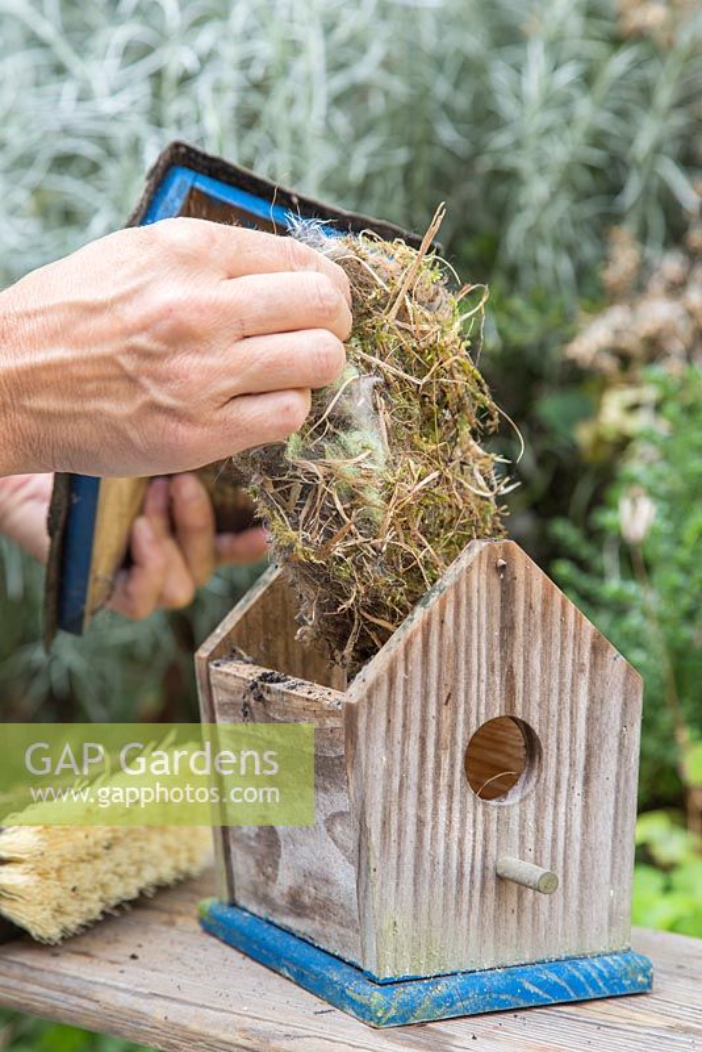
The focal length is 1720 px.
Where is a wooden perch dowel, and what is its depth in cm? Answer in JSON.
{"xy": [527, 875], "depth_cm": 64.2}
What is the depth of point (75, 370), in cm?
62.7
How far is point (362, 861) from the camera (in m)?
0.64
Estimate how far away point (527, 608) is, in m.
0.65
